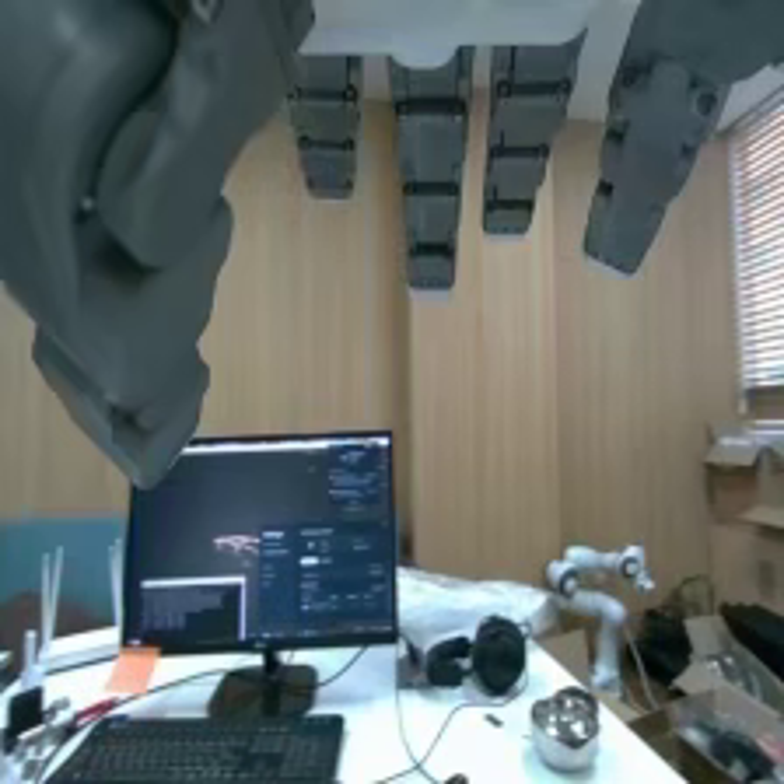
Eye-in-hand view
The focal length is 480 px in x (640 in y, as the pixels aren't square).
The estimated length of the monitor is 55.0cm.
